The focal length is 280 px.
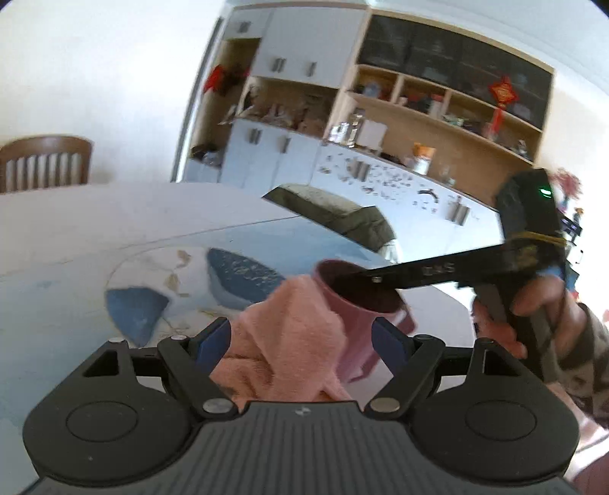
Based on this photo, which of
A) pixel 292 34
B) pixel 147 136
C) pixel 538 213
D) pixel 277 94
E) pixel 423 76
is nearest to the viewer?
pixel 538 213

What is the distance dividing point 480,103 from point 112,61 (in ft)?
7.634

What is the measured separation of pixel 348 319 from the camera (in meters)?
0.188

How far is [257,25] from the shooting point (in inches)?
86.24

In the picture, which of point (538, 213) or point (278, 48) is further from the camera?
point (278, 48)

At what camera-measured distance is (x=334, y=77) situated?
6.573 ft

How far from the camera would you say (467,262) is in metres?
0.160

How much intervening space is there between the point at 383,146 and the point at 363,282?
228.7 centimetres

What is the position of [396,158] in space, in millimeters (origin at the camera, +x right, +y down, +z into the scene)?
(757, -768, 2130)

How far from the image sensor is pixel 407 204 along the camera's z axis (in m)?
1.987

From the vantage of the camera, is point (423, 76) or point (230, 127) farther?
point (230, 127)

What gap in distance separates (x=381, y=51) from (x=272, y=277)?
2349 millimetres

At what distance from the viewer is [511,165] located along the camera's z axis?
1.745m

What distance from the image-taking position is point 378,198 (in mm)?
2070

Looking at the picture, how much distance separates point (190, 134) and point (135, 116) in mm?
2000

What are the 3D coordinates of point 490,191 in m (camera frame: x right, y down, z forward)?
(1.502, -0.499, 1.880)

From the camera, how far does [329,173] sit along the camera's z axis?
220.3 centimetres
